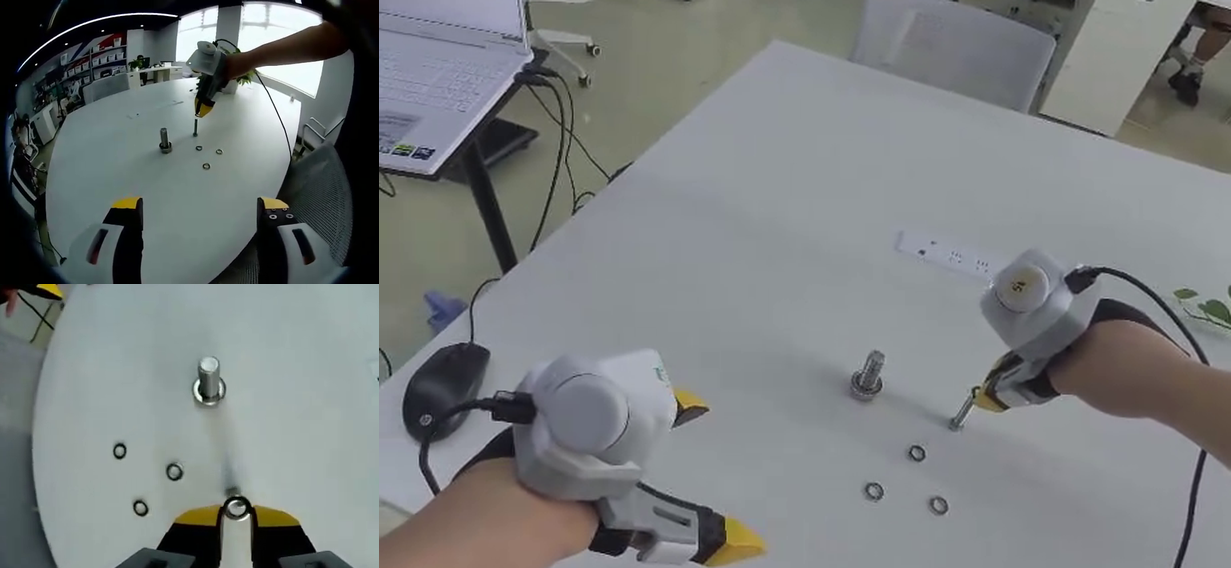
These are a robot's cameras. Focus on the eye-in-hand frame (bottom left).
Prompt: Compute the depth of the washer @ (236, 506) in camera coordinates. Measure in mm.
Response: 118 mm

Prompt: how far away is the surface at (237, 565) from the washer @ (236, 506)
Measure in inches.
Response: 4.4 in

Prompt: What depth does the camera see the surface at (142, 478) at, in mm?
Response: 203 mm

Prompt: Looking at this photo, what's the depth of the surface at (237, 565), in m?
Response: 0.166 m

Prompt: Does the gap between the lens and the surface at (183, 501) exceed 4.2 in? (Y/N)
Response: Y

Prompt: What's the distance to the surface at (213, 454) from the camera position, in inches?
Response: 7.9 in

